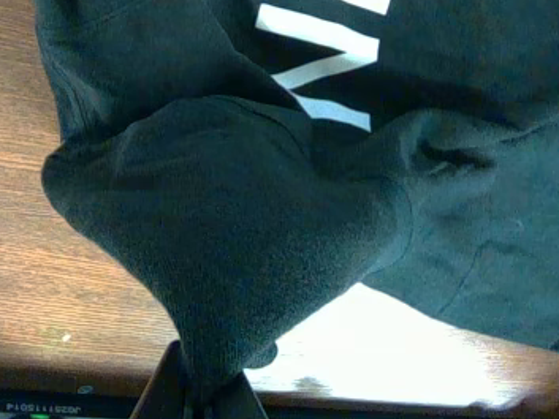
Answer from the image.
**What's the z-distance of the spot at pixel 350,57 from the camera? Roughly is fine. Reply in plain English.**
Roughly 32 cm from the viewpoint.

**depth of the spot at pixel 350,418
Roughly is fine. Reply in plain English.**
Approximately 40 cm.

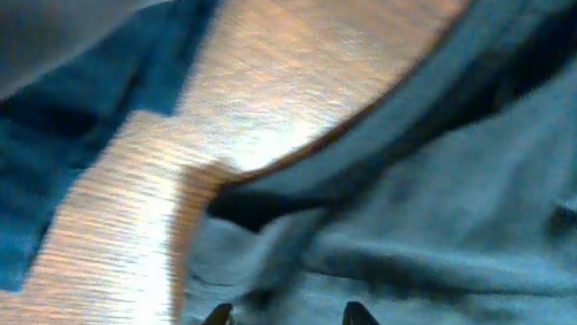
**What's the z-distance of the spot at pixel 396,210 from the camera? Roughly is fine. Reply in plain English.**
Roughly 17 cm from the viewpoint.

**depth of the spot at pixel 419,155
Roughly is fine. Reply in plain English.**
Approximately 16 cm.

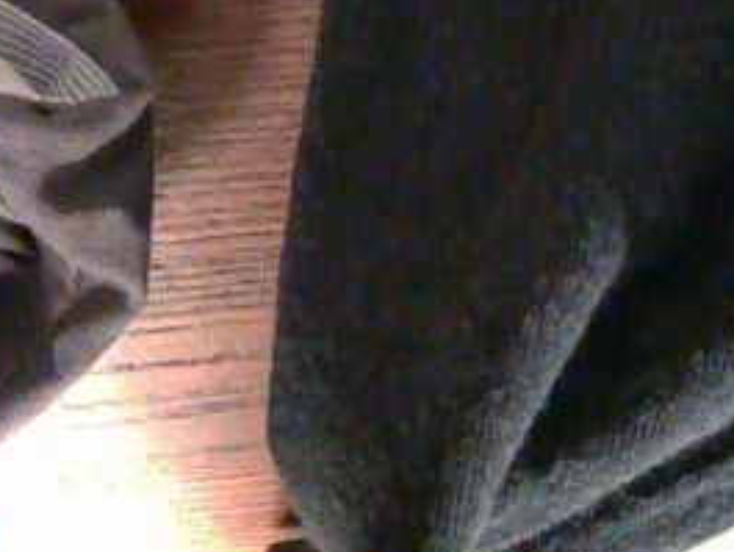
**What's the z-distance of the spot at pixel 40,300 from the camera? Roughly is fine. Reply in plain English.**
Roughly 12 cm from the viewpoint.

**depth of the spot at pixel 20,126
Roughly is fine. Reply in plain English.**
Approximately 9 cm.

